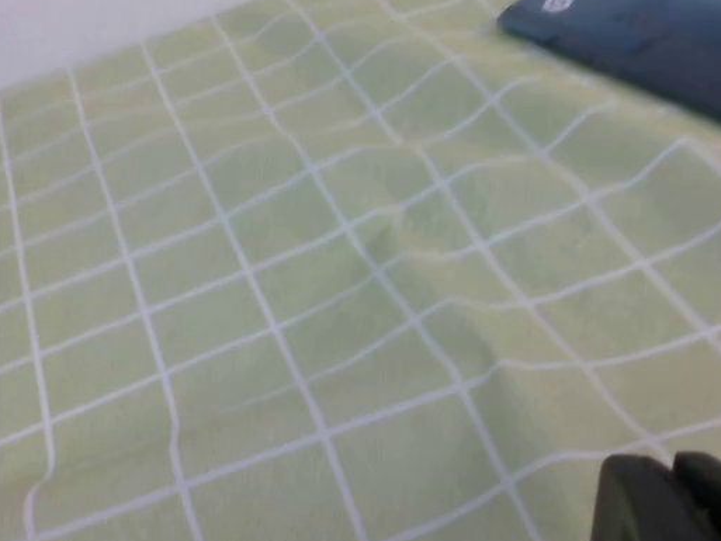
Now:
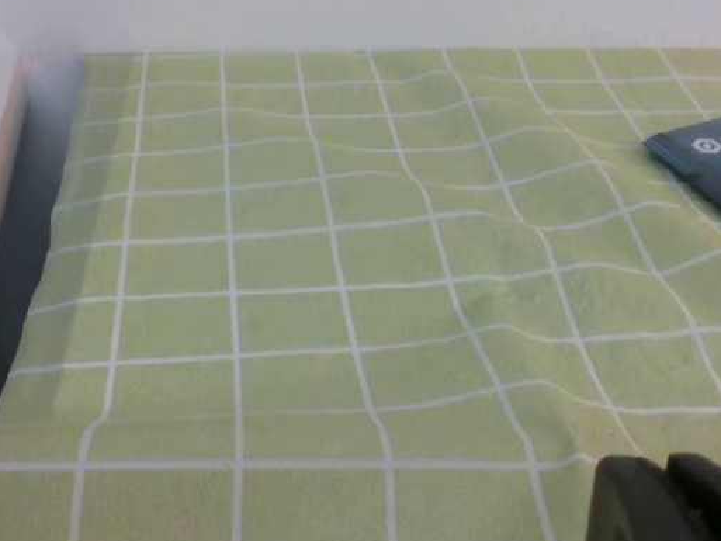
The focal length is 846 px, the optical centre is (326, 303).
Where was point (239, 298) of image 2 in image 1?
[152, 315]
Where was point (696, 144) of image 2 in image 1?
[547, 4]
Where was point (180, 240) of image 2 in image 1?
[79, 276]
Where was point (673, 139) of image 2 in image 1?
[524, 8]
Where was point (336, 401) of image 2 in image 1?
[268, 385]
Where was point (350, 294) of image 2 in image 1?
[256, 274]
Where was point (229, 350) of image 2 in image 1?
[155, 370]
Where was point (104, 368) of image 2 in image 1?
[41, 430]
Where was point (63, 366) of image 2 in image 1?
[0, 441]
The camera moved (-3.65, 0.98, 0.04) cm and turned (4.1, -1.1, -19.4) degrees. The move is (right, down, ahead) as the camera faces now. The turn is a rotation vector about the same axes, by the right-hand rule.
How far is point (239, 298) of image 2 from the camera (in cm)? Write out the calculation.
Same point in image 1: (152, 315)
Lens distortion: small
Corrected for the turn = (152, 315) rotated by (-4.1, 1.1, 19.4) degrees = (164, 319)
Parallax in x = 164 - 239 = -75 px
Pixels from centre = 164 - 326 = -162 px
Depth = (focal length × move right - pixels from centre × move ahead) / parallax = (846 × (-3.65) - (-162) × 0.04) / (-75) = (-3087.9 - (-6.48)) / (-75) = -3081.42 / (-75) = 41.1 cm
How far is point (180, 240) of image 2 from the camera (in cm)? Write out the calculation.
Same point in image 1: (79, 276)
Lens distortion: small
Corrected for the turn = (79, 276) rotated by (-4.1, 1.1, 19.4) degrees = (110, 258)
Parallax in x = 110 - 180 = -70 px
Pixels from centre = 110 - 326 = -216 px
Depth = (focal length × move right - pixels from centre × move ahead) / parallax = (846 × (-3.65) - (-216) × 0.04) / (-70) = (-3087.9 - (-8.64)) / (-70) = -3079.26 / (-70) = 44.0 cm
